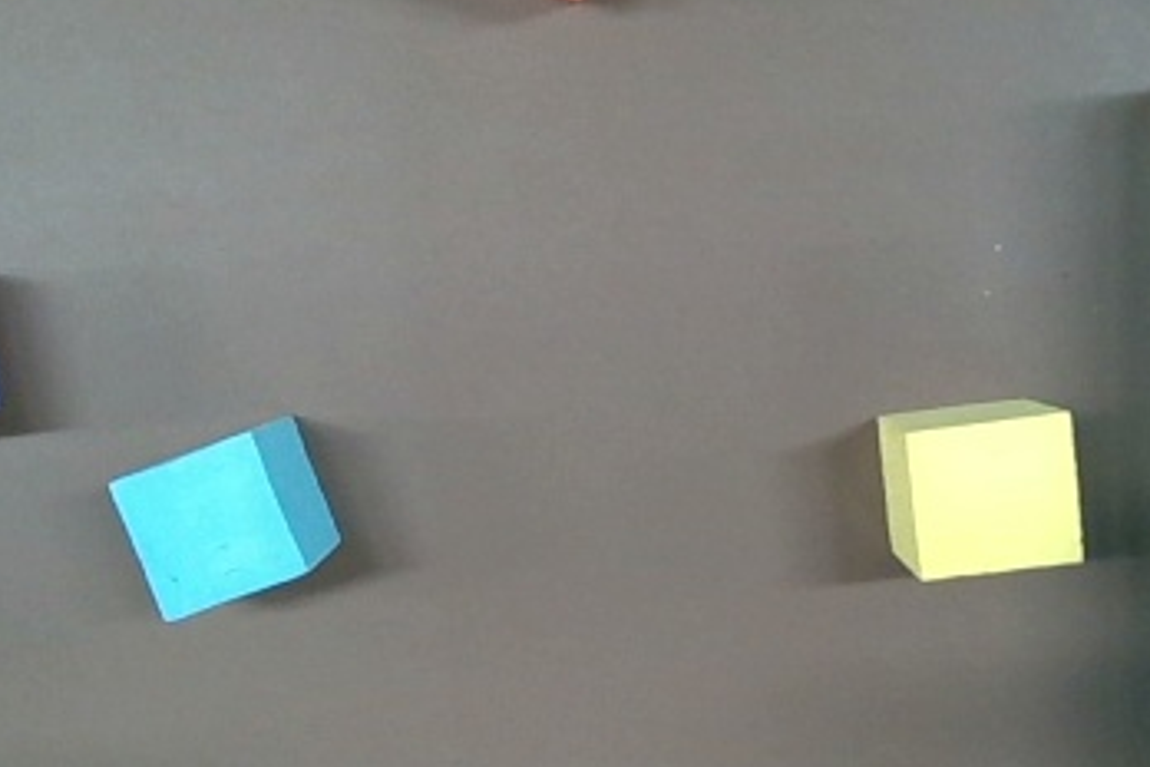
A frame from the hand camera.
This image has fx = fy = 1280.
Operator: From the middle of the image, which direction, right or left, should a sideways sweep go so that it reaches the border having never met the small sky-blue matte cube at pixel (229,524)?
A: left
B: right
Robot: B
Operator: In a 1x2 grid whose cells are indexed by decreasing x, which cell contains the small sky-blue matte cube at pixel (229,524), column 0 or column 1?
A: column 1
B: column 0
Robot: A
